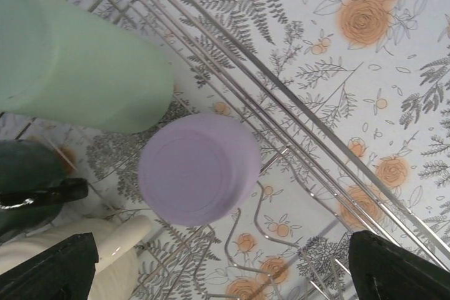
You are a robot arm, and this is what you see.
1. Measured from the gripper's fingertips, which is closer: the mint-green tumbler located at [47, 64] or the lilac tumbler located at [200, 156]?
lilac tumbler
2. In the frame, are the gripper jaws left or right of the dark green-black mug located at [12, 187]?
right
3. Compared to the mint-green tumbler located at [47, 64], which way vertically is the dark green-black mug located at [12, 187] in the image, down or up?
down
